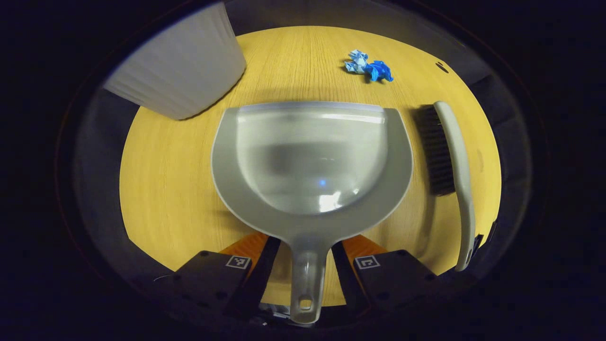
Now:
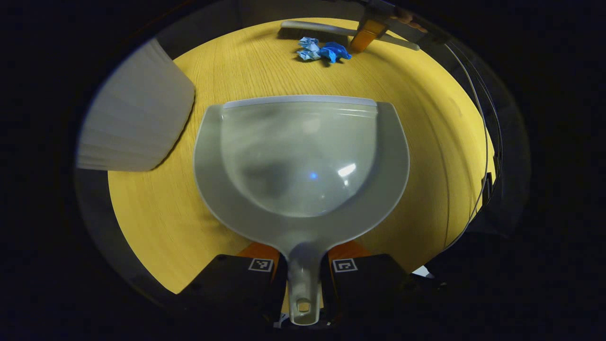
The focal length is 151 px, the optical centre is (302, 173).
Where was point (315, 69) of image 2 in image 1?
[354, 82]
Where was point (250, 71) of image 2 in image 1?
[298, 67]
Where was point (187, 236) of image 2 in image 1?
[180, 185]
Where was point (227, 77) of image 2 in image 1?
[276, 66]
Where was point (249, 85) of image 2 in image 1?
[292, 79]
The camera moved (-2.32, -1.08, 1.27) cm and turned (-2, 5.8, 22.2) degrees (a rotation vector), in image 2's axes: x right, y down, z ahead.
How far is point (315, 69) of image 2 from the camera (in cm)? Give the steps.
In image 1: (354, 82)
Lens distortion: too large to triangulate
Depth ~ 16.6 cm
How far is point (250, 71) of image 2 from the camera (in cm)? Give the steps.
In image 1: (298, 67)
Lens distortion: too large to triangulate
Depth ~ 16.5 cm
